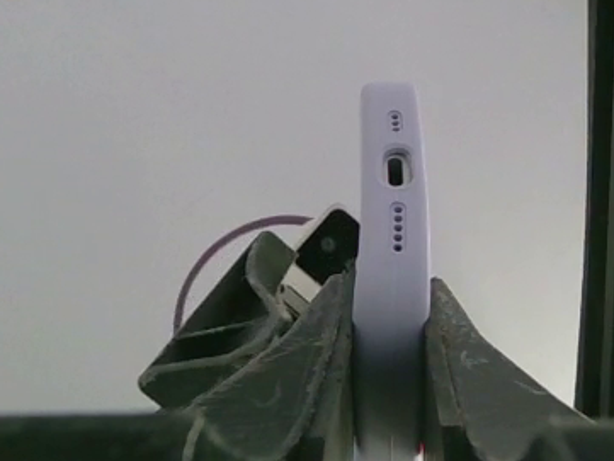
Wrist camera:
In the actual world, the point at x=613, y=305 is how far from the case at x=395, y=208? Round it.
~276 cm.
In the actual world, the point at x=9, y=193 is how far from the point at x=322, y=159? Round it.
~33 cm.
In the actual world, the point at x=604, y=438 is how far from the point at x=307, y=28? Round it.
~82 cm.
In the actual world, the point at x=142, y=131 is how far from the point at x=271, y=312? Round it.
~54 cm.
Estimate the camera's range to the point at x=604, y=438. Round it.
~3 cm.
Judging by depth only, is the case at x=395, y=208 nearer to the viewer than the point at x=142, y=131? Return a boolean.
True
